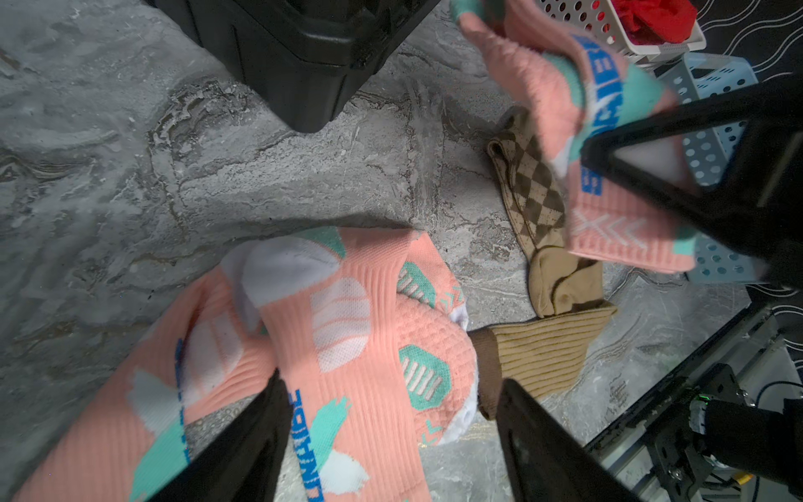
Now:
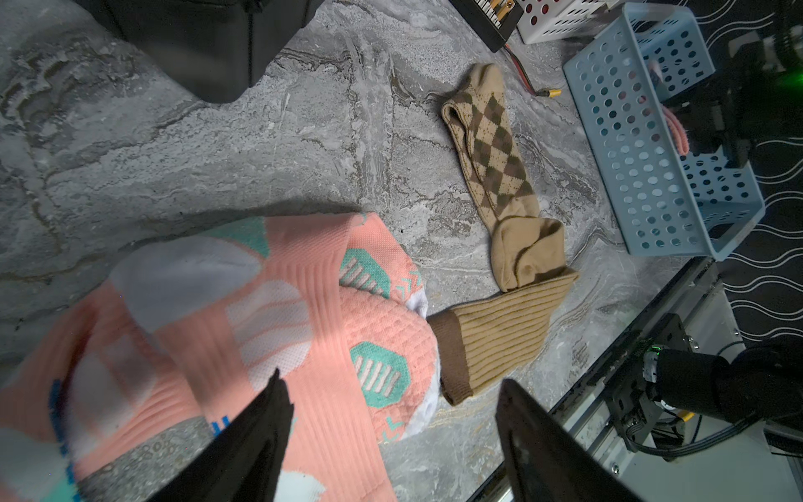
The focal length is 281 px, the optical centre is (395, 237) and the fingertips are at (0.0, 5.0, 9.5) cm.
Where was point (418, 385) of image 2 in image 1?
[458, 392]
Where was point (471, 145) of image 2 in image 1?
[513, 178]
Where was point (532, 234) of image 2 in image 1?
[570, 264]
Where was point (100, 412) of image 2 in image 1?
[204, 371]
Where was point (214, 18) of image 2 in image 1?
[325, 72]
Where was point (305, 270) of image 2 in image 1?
[372, 273]
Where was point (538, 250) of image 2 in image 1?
[575, 281]
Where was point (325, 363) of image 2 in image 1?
[378, 358]
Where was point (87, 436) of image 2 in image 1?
[194, 389]
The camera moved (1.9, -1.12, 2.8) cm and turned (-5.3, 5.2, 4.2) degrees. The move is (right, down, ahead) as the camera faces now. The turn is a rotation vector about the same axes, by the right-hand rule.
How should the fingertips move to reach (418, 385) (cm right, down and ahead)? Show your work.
Match in image 1: (458, 392)
Lens distortion: small
Corrected for the turn = (458, 392) rotated by (5.3, -5.2, -4.2) degrees = (439, 354)
Shift in y = 354 - 385 = -31 px
Pixels from centre = 354 - 237 = 117 px
Depth = (focal length · move down - pixels from centre · move ahead) / shift = (281 · (-1.12) - 117 · 2.8) / (-31) = (-314.72 - 327.6) / (-31) = -642.32 / (-31) = 20.7 cm
Right of the camera ≈ 1.7 cm
Down from the camera ≈ 10.2 cm
Offset = (right, down, depth) - fingertips = (1.7, 10.2, 20.7) - (0.0, 5.0, 9.5) = (1.7, 5.2, 11.2) cm
If I closed now, would that point be between the fingertips? no
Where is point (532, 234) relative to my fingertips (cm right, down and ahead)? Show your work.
Match in image 1: (570, 264)
Lens distortion: small
Corrected for the turn = (570, 264) rotated by (5.3, -5.2, -4.2) degrees = (537, 226)
Shift in y = 226 - 234 = -8 px, too small to triangulate
Estimated depth ≈ 29.2 cm
Right of the camera = (x - centre x) · depth / focal length = (532 - 395) · 29.2 / 281 = 14.2 cm
Down from the camera = (y - centre y) · depth / focal length = (234 - 237) · 29.2 / 281 = -0.3 cm
Offset = (right, down, depth) - fingertips = (14.2, -0.3, 29.2) - (0.0, 5.0, 9.5) = (14.2, -5.3, 19.7) cm
If I closed now, would that point be between the fingertips? no
